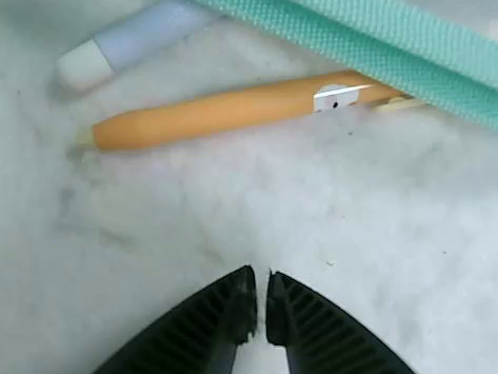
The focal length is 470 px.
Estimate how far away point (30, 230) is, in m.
0.138
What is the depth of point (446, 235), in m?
0.149
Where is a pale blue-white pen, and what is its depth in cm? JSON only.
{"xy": [132, 41], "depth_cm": 13.8}
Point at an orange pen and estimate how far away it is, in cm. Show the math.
Position in the image: (226, 111)
Opposite edges: (245, 88), (251, 127)
Size in the image = sqrt((251 - 245)^2 + (127 - 88)^2) = 39 px
Physical size: about 1.1 cm
Distance = focal length * physical size / size in the image = 470 * 1.1 / 39 = 13.3 cm
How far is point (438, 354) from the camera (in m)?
0.144
